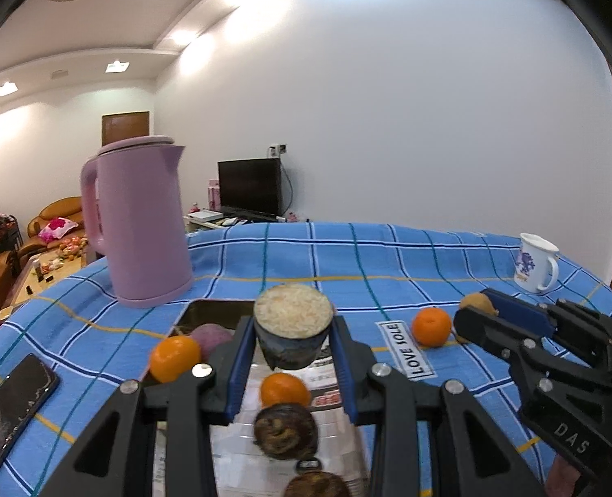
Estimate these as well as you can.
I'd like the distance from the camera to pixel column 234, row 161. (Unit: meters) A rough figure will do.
Pixel column 234, row 161 sits about 1.99 m away.
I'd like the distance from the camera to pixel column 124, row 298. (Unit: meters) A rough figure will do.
Pixel column 124, row 298 sits about 0.28 m away.
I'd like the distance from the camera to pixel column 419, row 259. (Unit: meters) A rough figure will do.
Pixel column 419, row 259 sits about 0.42 m away.
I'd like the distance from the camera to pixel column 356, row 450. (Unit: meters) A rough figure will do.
Pixel column 356, row 450 sits about 0.13 m away.
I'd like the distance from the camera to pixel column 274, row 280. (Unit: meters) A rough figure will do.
Pixel column 274, row 280 sits about 0.38 m away.
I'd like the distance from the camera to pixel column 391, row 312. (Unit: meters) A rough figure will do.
Pixel column 391, row 312 sits about 0.30 m away.
